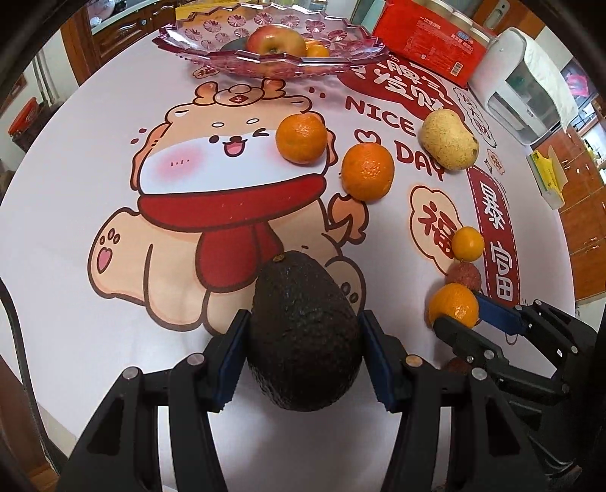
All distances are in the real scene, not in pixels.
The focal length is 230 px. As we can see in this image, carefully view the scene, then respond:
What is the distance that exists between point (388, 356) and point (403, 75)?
1.483 feet

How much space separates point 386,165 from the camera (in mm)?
149

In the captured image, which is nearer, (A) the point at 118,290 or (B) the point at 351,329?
(B) the point at 351,329

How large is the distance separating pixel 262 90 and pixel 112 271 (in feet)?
0.74

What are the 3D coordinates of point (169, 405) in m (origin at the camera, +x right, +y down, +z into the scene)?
(-0.040, 0.045, 0.051)

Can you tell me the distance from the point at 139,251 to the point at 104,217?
0.05 meters

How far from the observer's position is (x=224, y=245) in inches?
5.83

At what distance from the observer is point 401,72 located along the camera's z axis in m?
0.30

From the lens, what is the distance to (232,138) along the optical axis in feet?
0.58

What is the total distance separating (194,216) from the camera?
149 mm

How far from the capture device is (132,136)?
159 mm

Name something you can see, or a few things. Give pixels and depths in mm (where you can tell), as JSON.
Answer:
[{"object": "apple", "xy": [275, 40]}, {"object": "yellow box", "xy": [545, 178]}, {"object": "pink glass fruit plate", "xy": [341, 42]}, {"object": "small orange", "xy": [317, 50]}, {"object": "yellow pear", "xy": [449, 139], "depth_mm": 179}, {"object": "dark avocado", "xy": [303, 333], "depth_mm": 88}]

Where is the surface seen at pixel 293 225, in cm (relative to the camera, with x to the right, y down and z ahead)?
(-0.6, -2.2, 16.1)

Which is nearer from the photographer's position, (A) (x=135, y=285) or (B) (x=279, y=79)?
(A) (x=135, y=285)

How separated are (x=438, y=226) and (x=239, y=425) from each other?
228mm

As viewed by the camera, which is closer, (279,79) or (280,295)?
(280,295)

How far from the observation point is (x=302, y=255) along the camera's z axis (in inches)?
4.82

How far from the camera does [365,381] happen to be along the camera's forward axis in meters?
0.14
